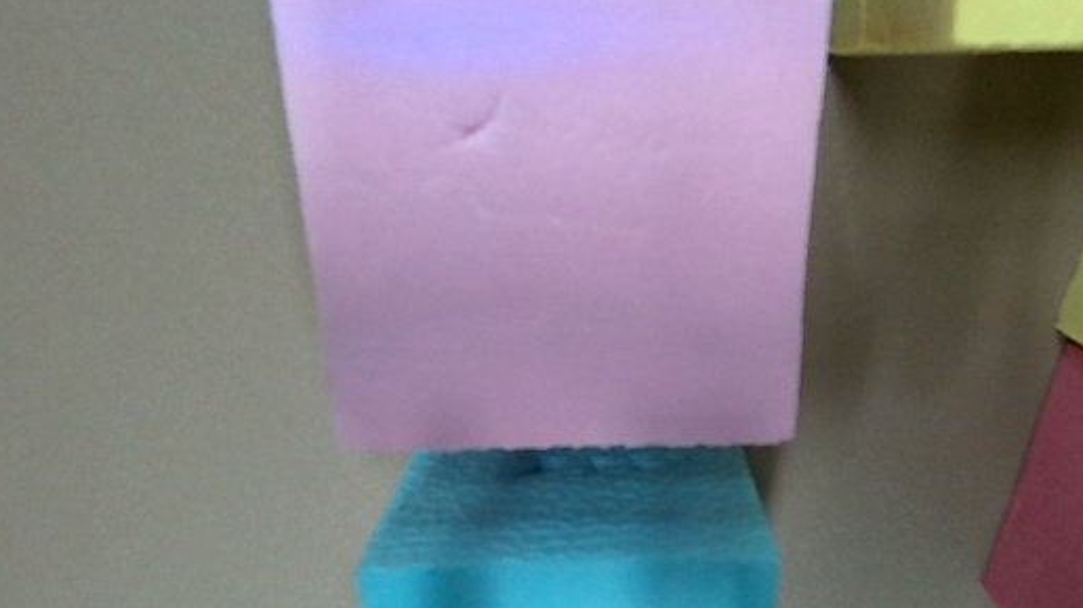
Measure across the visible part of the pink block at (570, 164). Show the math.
Physical span ~ 5.7 cm
Edge pixels: (297, 170), (812, 160)
Span in pixels = sqrt((812 - 297)**2 + (170 - 160)**2) = 515 px
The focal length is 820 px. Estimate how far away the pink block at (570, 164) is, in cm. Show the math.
Depth = focal length * physical span / span in pixels = 820 * 5.7 / 515 = 9.1 cm
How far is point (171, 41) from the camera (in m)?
0.138
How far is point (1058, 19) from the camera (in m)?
0.085
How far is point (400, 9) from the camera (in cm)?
8.5
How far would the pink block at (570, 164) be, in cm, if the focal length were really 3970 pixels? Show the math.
Depth = focal length * physical span / span in pixels = 3970 * 5.7 / 515 = 43.9 cm
